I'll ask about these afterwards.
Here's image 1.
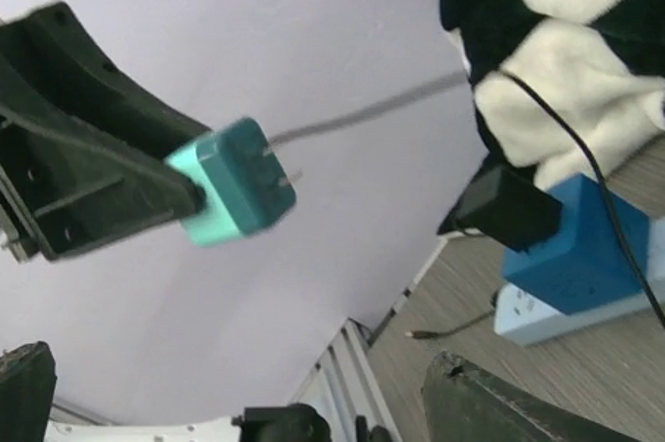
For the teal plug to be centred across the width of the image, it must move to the right.
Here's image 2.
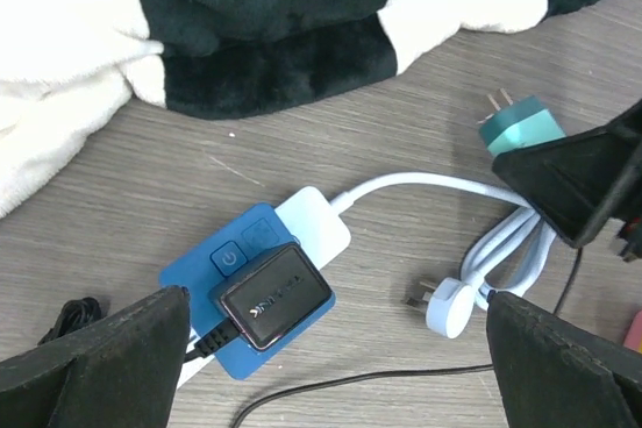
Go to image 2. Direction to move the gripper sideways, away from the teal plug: left.
